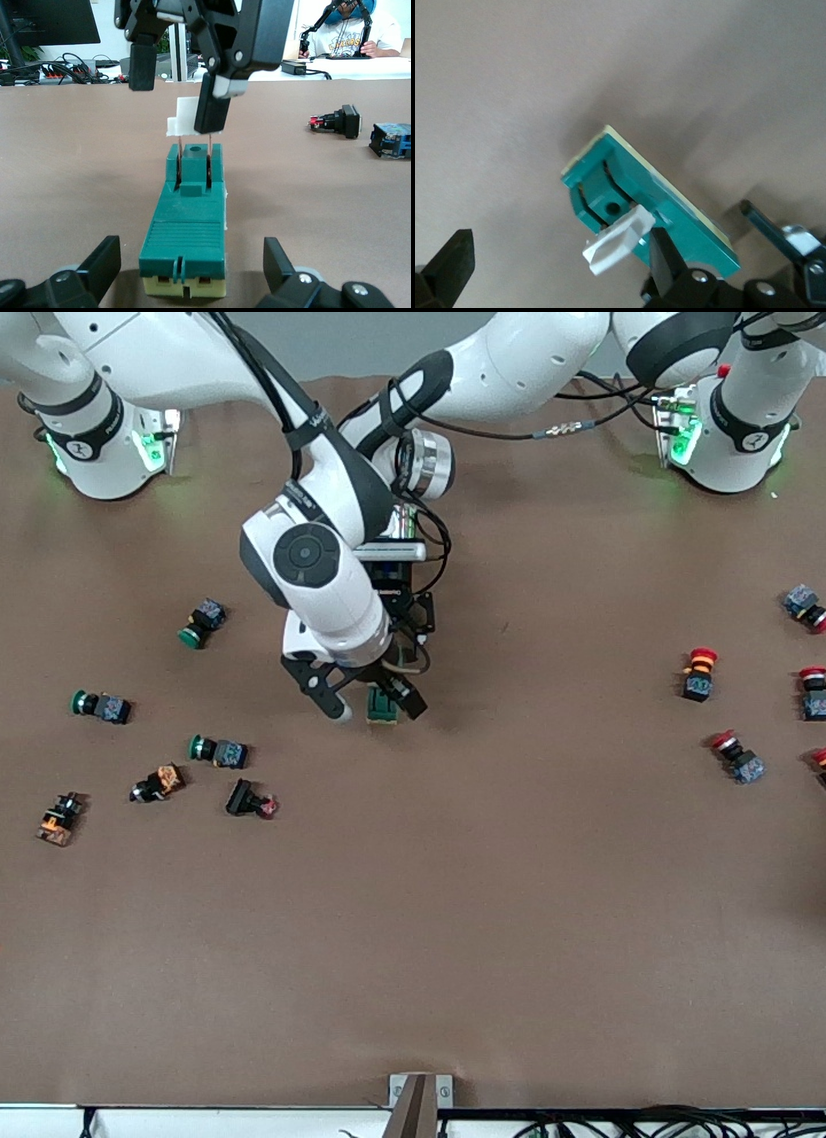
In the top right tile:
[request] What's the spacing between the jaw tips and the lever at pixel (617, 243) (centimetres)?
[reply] Roughly 3.4 centimetres
